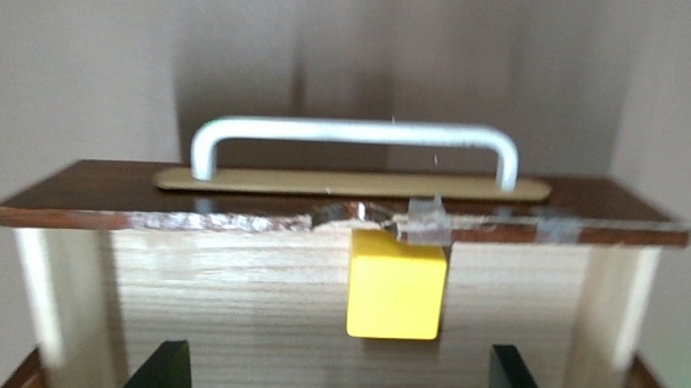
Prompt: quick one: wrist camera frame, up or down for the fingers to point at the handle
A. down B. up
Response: B

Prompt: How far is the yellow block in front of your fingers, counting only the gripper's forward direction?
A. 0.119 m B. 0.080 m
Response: A

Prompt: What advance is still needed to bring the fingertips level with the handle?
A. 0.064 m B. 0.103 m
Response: B

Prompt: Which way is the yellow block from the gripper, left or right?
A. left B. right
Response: B

